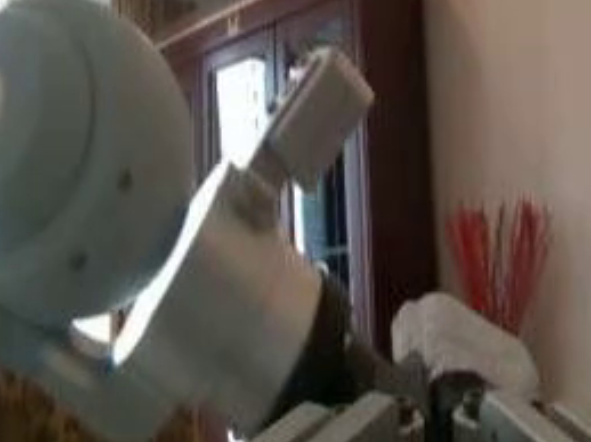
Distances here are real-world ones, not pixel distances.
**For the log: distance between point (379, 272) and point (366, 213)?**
18 cm

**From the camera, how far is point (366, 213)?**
279 cm

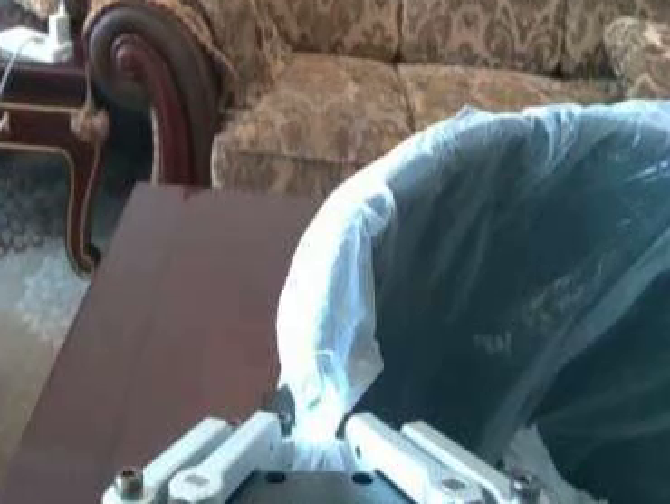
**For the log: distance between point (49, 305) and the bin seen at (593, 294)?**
166 cm

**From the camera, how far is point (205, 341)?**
79 cm

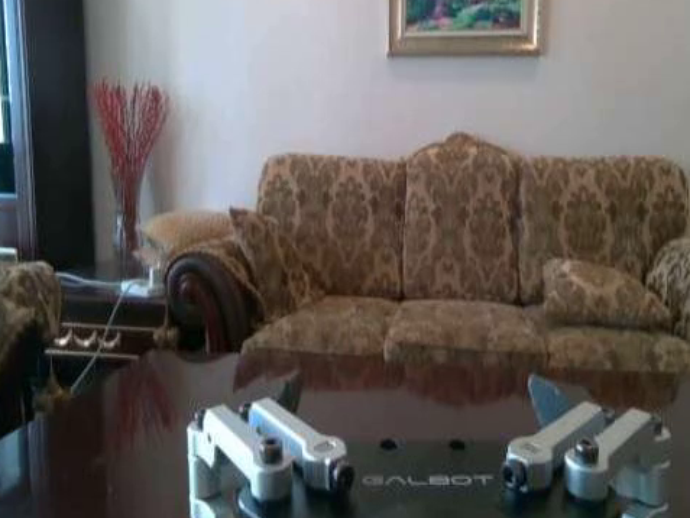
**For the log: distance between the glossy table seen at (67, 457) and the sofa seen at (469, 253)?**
172 cm

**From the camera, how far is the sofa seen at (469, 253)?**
220 cm

